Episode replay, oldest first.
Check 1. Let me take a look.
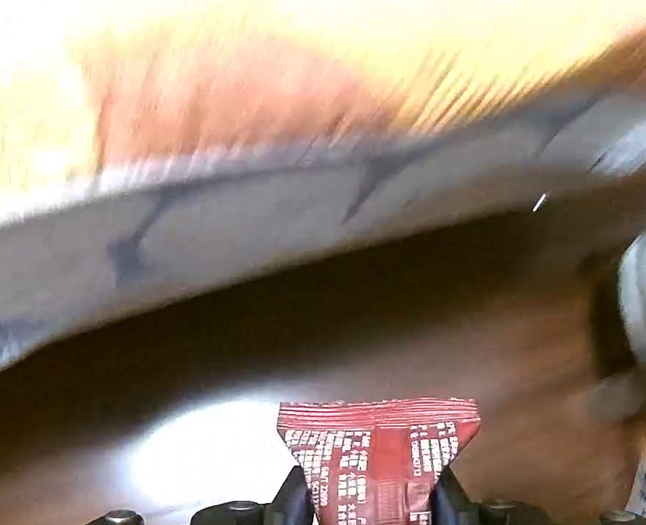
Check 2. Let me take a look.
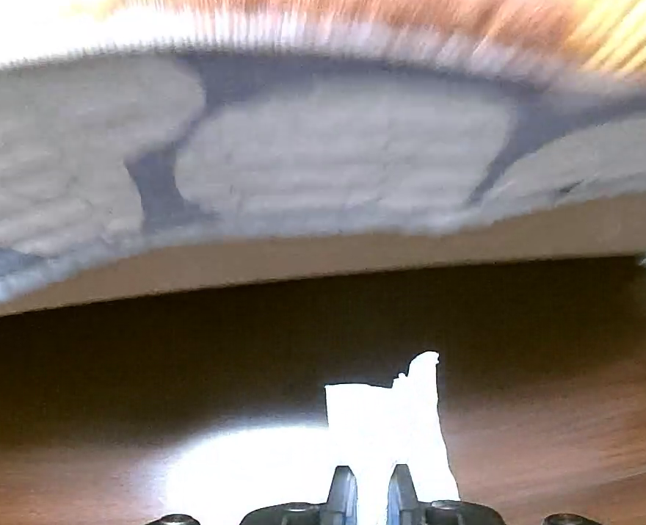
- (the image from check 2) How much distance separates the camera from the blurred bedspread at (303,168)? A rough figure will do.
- 22cm.
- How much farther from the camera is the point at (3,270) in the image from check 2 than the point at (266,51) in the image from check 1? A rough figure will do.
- 4cm.
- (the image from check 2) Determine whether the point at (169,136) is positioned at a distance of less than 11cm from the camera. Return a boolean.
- False
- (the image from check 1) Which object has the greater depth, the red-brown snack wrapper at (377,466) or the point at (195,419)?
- The point at (195,419).
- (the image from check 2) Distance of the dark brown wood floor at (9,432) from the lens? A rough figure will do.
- 42cm.
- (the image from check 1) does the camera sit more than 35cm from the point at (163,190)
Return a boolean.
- False
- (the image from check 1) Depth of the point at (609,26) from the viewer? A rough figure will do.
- 23cm.
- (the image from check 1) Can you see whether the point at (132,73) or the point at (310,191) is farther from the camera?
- The point at (310,191).
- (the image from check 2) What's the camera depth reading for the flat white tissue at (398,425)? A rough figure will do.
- 14cm.
